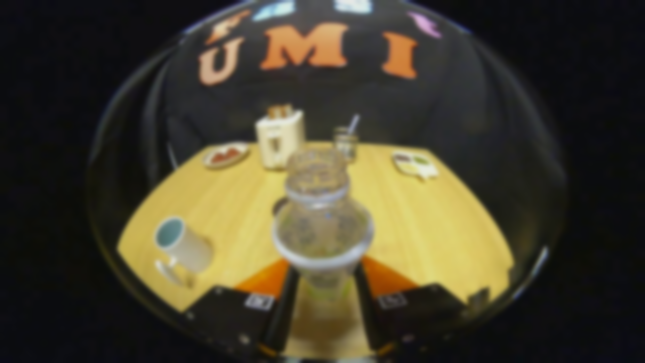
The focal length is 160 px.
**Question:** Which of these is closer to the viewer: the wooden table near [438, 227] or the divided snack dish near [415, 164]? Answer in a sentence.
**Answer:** Out of the wooden table near [438, 227] and the divided snack dish near [415, 164], closest to the camera is the wooden table.

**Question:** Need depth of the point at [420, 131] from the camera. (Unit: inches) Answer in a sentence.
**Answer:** The estimated depth of the point at [420, 131] from the camera is 23.8 inches.

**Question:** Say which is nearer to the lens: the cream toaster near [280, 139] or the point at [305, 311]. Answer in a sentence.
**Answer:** The nearer to the camera, of the cream toaster near [280, 139] and the point at [305, 311], is the point at [305, 311].

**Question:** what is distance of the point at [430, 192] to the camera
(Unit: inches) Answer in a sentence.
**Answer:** The depth of the point at [430, 192] is 15.5 inches.

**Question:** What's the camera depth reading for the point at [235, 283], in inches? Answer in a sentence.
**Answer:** The point at [235, 283] lies at roughly 7.0 inches from the camera.

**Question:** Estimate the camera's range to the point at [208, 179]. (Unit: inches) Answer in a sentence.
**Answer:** The camera sees the point at [208, 179] at a depth of 16.5 inches.

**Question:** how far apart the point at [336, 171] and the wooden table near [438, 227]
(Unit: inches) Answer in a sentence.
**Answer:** Measured in 3D, the distance from the point at [336, 171] to the wooden table near [438, 227] is 13.2 inches.

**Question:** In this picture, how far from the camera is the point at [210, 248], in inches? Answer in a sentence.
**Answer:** The point at [210, 248] appears at a camera distance of 8.7 inches.

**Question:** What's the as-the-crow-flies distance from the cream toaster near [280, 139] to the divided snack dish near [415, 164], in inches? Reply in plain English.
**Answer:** Straight-line distance, the cream toaster near [280, 139] to the divided snack dish near [415, 164]: 16.5 inches.

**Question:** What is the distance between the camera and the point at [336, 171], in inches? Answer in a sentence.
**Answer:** The point at [336, 171] appears at a camera distance of 2.8 inches.

